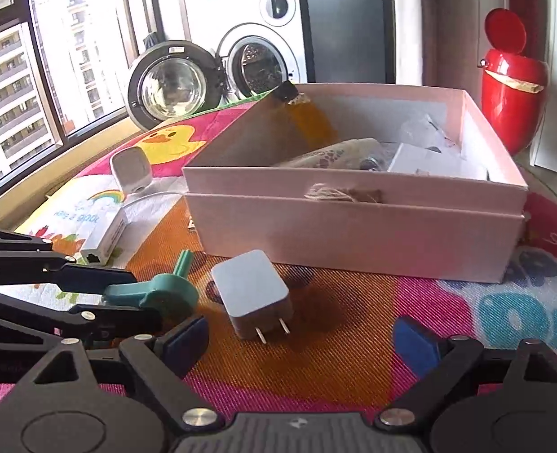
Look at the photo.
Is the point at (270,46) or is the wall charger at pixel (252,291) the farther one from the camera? point at (270,46)
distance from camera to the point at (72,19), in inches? 61.6
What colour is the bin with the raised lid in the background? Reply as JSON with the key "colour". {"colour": "red"}
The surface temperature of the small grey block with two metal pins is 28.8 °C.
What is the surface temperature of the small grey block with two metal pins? 28.8 °C
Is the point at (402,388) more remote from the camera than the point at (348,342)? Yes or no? No
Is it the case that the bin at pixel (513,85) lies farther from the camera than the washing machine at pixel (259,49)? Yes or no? No
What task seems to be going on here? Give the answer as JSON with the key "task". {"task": "picking up small objects from the mat, perhaps to put them in the box"}
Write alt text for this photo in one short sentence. A black gripper reaches over a colourful mat with small objects and an open pink box, with washing machines behind.
